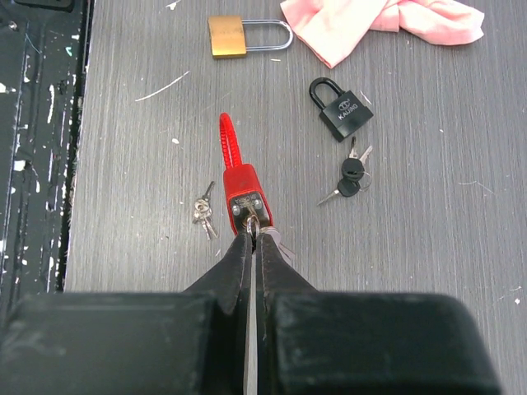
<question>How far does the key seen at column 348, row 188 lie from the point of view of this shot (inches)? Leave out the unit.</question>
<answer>16.9</answer>
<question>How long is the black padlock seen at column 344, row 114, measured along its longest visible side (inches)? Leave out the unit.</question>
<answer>3.5</answer>
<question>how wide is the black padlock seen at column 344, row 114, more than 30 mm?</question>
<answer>Yes</answer>
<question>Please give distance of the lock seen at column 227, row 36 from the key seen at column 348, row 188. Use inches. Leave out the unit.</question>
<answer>10.1</answer>
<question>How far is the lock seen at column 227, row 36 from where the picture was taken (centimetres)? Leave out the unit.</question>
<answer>42.3</answer>
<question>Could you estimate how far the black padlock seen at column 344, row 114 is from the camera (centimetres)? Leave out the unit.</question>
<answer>42.1</answer>
